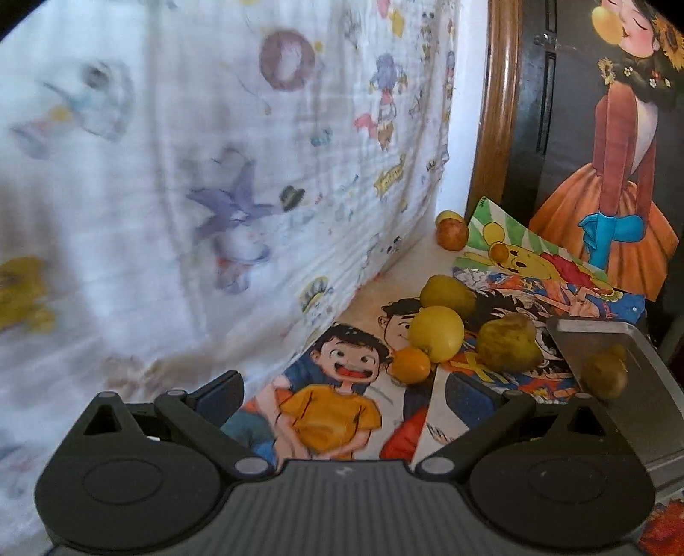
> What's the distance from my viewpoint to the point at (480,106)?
54.2 centimeters
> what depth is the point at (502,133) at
54.5 centimeters
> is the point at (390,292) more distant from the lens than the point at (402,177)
yes
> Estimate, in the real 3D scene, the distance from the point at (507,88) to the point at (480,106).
7.7 centimeters
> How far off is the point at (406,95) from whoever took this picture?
25.0 centimeters
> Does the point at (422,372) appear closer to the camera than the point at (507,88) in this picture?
yes
